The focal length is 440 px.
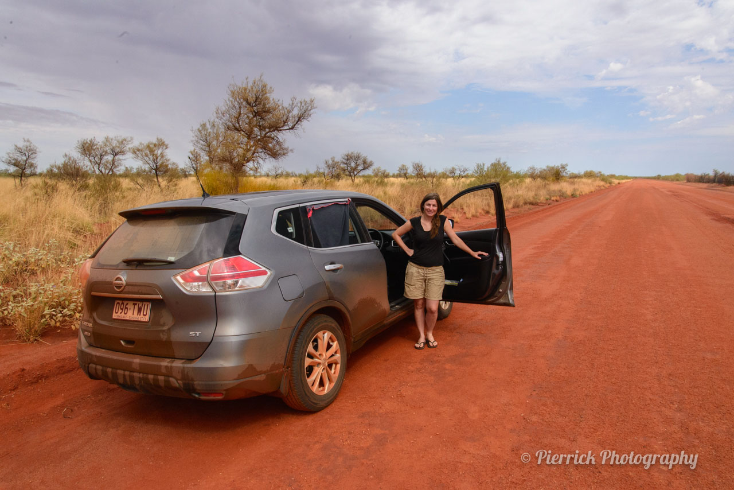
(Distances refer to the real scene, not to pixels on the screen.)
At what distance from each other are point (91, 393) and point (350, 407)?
2.35 m

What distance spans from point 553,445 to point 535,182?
141ft

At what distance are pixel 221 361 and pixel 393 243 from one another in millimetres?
2787

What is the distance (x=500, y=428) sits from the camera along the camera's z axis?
3.19 metres

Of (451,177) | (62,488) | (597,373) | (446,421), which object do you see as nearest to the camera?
(62,488)

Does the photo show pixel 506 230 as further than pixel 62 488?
Yes

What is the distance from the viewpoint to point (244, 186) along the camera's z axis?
58.6ft

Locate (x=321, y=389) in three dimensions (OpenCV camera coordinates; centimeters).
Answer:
(-36, 115, 351)

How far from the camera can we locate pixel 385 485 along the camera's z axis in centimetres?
261

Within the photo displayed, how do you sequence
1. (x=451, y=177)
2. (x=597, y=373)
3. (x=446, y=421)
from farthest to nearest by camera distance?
(x=451, y=177), (x=597, y=373), (x=446, y=421)

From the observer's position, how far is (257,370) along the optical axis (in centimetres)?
295

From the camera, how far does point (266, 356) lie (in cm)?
298

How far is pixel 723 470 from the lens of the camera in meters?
2.64

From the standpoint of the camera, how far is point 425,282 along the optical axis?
480cm

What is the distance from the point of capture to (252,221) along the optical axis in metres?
3.17

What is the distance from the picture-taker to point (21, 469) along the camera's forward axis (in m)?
2.85

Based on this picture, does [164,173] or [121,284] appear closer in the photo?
[121,284]

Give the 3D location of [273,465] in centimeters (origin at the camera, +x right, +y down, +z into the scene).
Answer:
(-60, 141, 283)

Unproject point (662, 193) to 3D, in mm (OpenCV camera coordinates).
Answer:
(23651, -4114, 35406)

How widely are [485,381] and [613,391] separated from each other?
1032 mm

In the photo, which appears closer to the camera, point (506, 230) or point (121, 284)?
point (121, 284)

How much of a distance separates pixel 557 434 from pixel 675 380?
1533 mm

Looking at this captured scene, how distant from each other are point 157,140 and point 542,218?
22860mm
